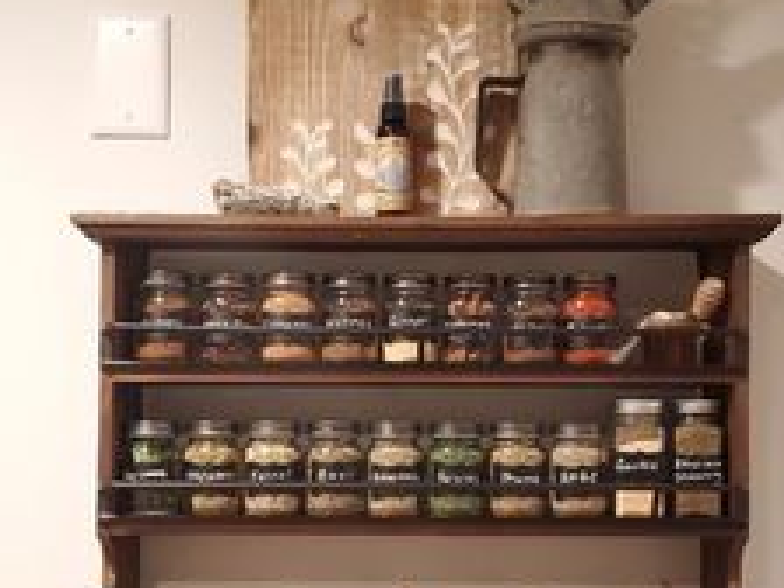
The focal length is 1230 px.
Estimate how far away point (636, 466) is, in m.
1.405
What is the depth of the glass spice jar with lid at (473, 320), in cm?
141.3
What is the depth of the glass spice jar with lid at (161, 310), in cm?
142.3
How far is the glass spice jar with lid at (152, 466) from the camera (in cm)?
142.0
